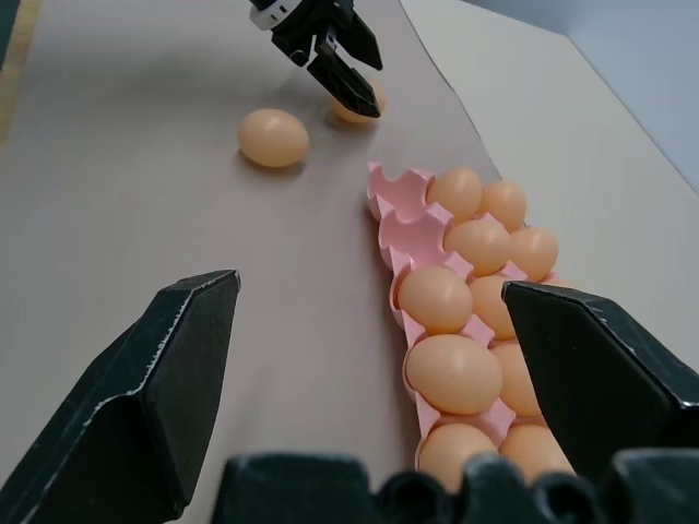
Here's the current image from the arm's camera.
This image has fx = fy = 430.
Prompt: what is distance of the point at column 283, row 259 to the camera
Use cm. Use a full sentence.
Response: Measured from the camera, the point at column 283, row 259 is 26.6 centimetres away.

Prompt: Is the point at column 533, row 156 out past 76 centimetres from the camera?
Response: no

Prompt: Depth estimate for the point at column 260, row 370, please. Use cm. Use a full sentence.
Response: Relative to the camera, the point at column 260, row 370 sits at a depth of 22.1 centimetres.

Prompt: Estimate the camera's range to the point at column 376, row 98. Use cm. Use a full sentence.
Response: The point at column 376, row 98 is at a depth of 35.9 centimetres.

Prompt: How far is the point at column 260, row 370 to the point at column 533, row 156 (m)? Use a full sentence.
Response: The estimated distance from the point at column 533, row 156 to the point at column 260, row 370 is 0.387 metres.

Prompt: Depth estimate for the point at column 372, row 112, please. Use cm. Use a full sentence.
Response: The distance from the camera to the point at column 372, row 112 is 35.7 centimetres.

